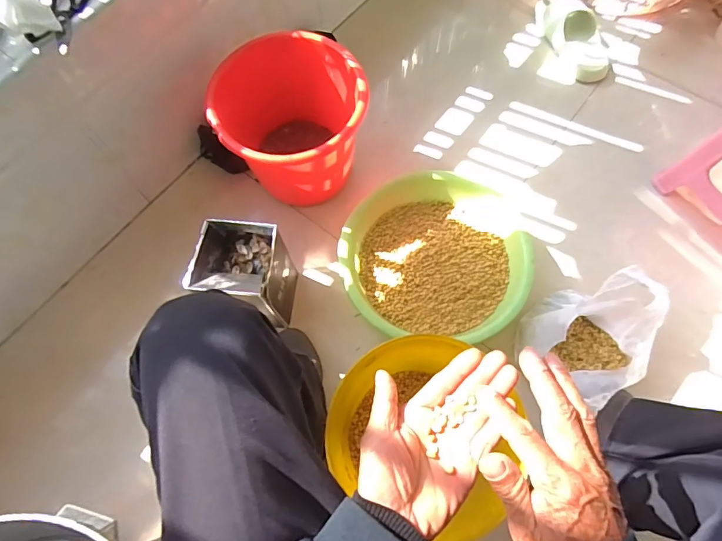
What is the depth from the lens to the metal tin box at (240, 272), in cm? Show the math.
Edge pixels: (195, 246), (297, 283)
Actual size across the line of sight ≈ 19.5 cm
Size in the image = √((297 − 195)² + (283 − 246)²) = 109 px
Focal length ≈ 450 px
Depth = focal length × actual size / size in the image = 450 × 19.5 / 109 = 80.5 cm
